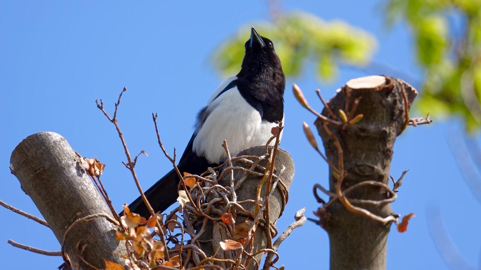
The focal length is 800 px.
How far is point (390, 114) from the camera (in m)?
0.87
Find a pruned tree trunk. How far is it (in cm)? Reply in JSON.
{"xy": [65, 198], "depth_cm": 103.0}
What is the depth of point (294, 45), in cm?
120.7
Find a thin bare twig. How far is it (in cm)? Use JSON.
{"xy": [130, 162], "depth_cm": 98.2}
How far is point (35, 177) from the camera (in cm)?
103.9
